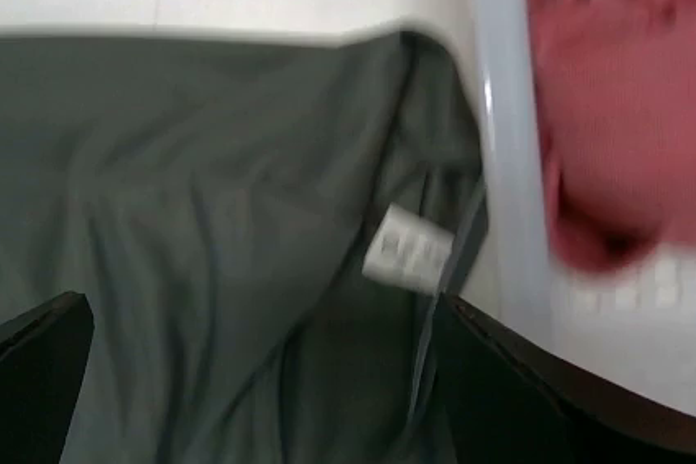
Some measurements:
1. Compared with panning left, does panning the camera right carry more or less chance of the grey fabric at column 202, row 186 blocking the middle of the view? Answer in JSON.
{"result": "less"}
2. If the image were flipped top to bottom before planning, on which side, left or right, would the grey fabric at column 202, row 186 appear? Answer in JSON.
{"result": "left"}
